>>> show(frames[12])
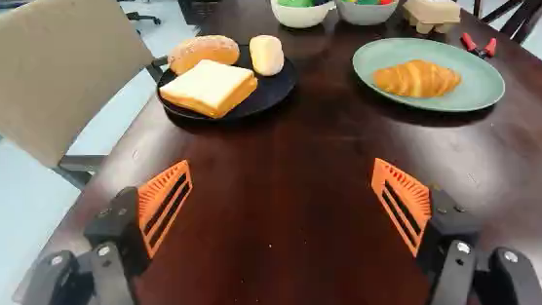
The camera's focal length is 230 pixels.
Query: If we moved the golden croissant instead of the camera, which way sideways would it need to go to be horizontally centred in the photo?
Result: left
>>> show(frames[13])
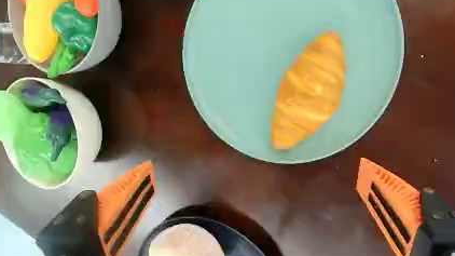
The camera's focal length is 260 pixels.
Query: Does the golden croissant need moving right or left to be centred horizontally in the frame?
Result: left
